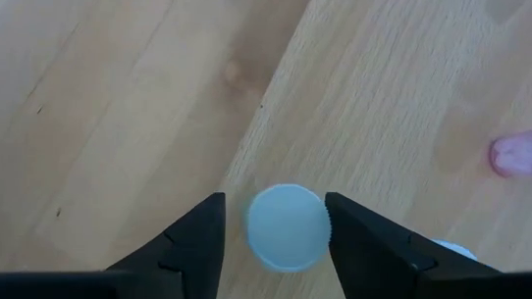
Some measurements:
The left-right offset of the pink bottle with respect to the end effector is 126mm right.
The TCP must translate sideways to align with the round white cap, by 3mm right.
The TCP, moving up or down in the tool frame to center on the pink bottle, needs to go 2mm up.
The camera's distance to the pink bottle comes out to 154mm.
